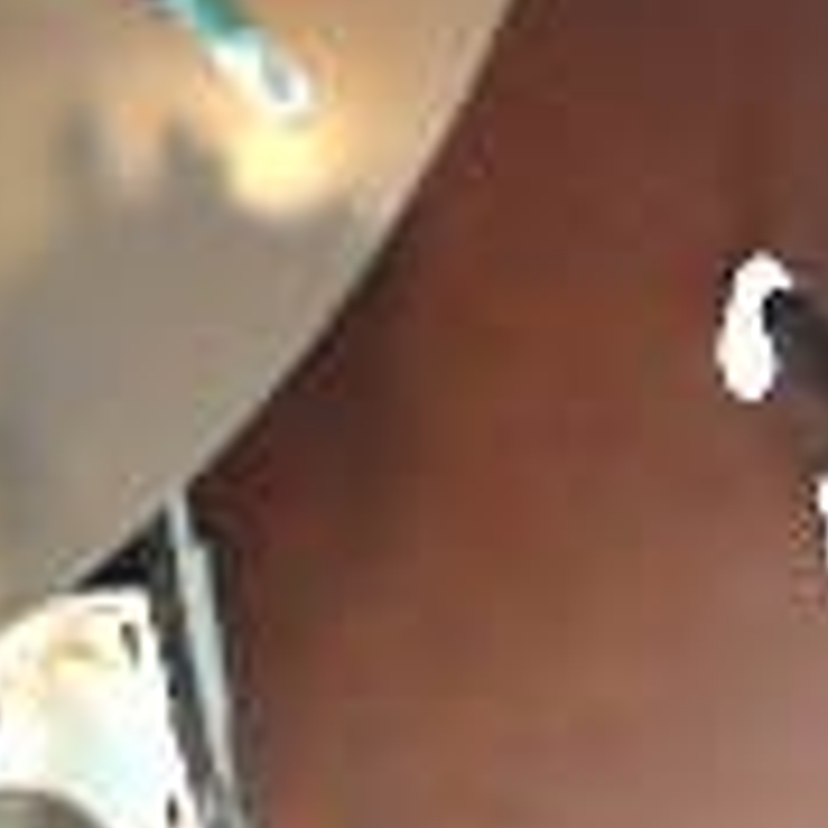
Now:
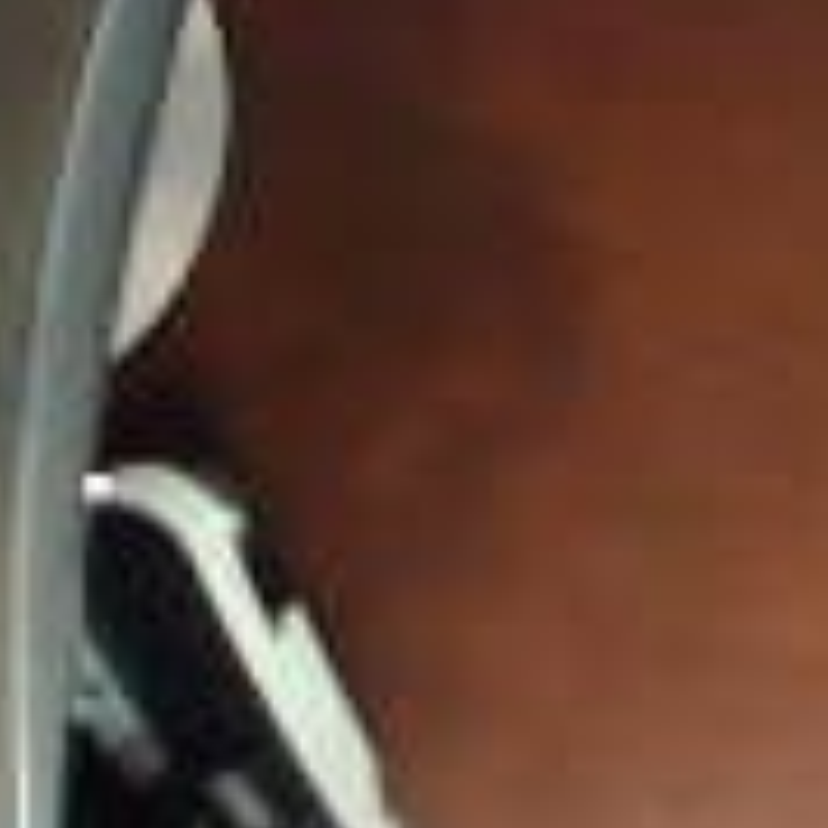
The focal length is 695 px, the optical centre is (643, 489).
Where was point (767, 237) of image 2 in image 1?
[633, 356]
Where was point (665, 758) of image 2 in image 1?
[479, 777]
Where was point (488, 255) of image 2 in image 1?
[422, 321]
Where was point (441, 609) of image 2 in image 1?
[318, 592]
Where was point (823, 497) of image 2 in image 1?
[645, 571]
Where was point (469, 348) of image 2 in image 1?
[391, 387]
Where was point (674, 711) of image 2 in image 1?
[493, 733]
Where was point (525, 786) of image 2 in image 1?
[353, 774]
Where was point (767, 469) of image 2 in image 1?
[603, 537]
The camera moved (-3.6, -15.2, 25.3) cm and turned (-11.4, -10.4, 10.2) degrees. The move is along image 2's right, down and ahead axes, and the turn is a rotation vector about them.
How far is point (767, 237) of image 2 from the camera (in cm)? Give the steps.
In image 1: (633, 356)
Lens distortion: too large to triangulate
Estimated depth ~ 95.2 cm
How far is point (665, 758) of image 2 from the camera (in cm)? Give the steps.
In image 1: (479, 777)
Lens distortion: too large to triangulate
Estimated depth ~ 122.4 cm
